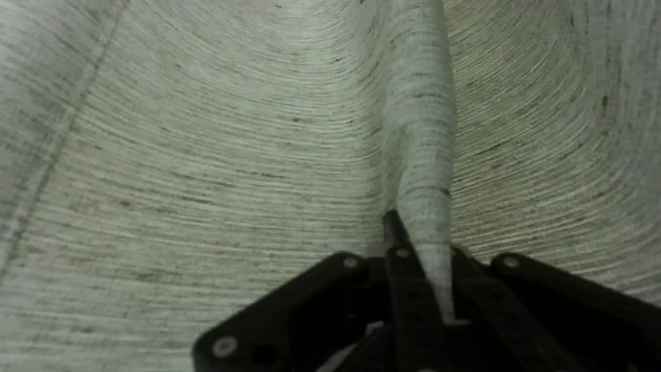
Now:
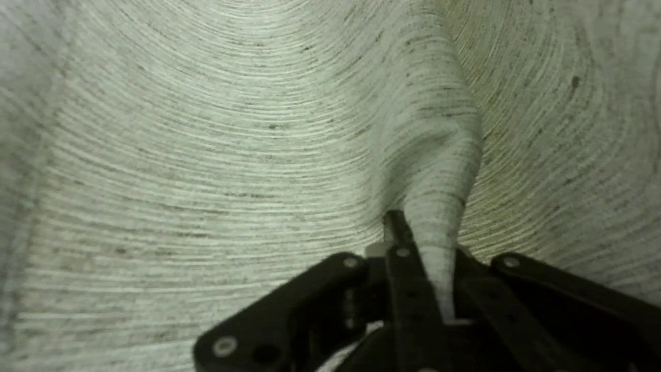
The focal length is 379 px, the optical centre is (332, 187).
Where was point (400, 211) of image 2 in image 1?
moved
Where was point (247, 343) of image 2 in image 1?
on the gripper
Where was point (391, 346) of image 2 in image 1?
on the gripper
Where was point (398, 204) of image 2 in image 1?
moved
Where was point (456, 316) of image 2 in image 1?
on the gripper
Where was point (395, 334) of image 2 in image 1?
on the gripper
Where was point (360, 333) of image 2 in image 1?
on the gripper
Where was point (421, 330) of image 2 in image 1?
on the gripper
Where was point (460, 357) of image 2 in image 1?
on the gripper
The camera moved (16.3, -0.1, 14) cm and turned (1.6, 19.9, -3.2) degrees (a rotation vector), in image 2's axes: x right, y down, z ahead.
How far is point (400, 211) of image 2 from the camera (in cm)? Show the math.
Match in image 1: it moved, so can't triangulate
Depth: about 16.6 cm
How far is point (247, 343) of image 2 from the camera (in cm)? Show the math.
Match in image 1: it moves with the camera, so can't triangulate
Depth: about 8.7 cm
